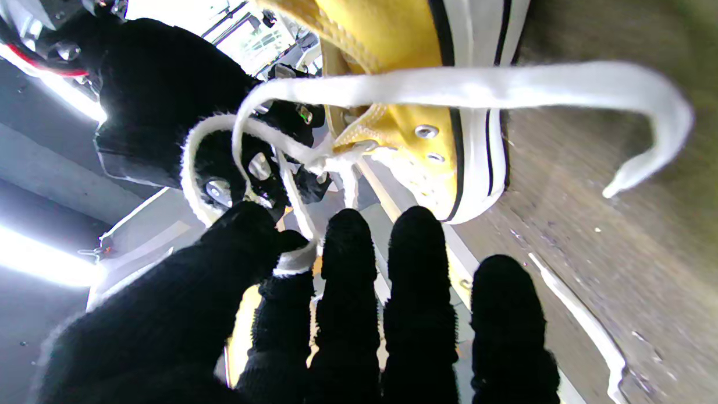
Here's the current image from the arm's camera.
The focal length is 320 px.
Tell me the distance from the viewpoint to pixel x=258, y=236.
Answer:
3 inches
In the actual world, pixel x=149, y=59 is how far from pixel x=646, y=140?
Answer:
8 inches
I need the actual distance from pixel x=690, y=67 to pixel x=529, y=155, not the on-screen one.
Answer:
4 inches
